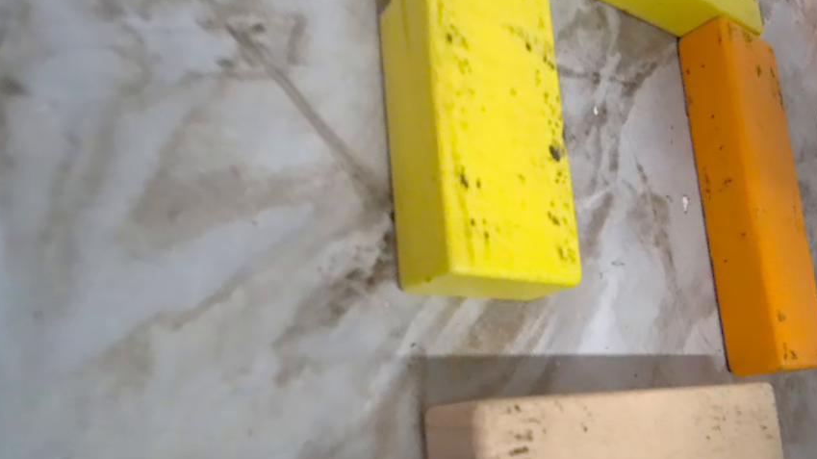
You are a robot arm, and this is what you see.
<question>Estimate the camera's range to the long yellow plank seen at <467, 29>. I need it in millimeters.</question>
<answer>The depth at the long yellow plank seen at <467, 29> is 104 mm.</answer>
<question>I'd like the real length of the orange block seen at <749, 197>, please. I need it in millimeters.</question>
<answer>End to end, the orange block seen at <749, 197> spans about 86 mm.</answer>
